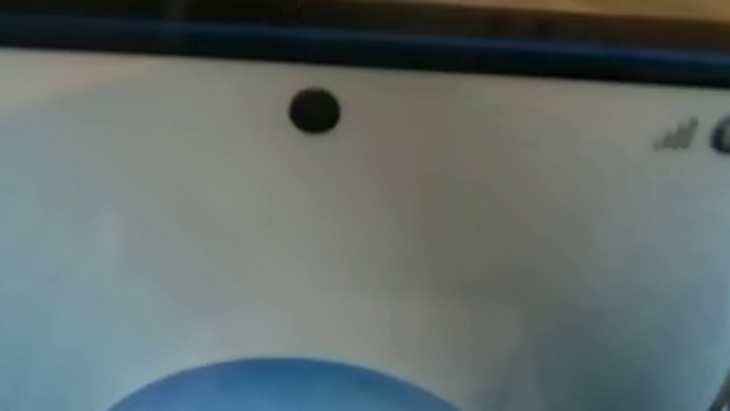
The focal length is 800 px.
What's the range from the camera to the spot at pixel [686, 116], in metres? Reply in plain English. The range from the camera to the spot at pixel [686, 116] is 0.053 metres.
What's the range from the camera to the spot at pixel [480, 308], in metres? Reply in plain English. The range from the camera to the spot at pixel [480, 308] is 0.061 metres.
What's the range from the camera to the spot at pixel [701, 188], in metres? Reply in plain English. The range from the camera to the spot at pixel [701, 188] is 0.056 metres.
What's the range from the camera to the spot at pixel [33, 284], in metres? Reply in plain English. The range from the camera to the spot at pixel [33, 284] is 0.058 metres.
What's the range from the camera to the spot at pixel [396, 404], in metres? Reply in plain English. The range from the camera to the spot at pixel [396, 404] is 0.067 metres.
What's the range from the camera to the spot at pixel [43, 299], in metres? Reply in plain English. The range from the camera to the spot at pixel [43, 299] is 0.059 metres.
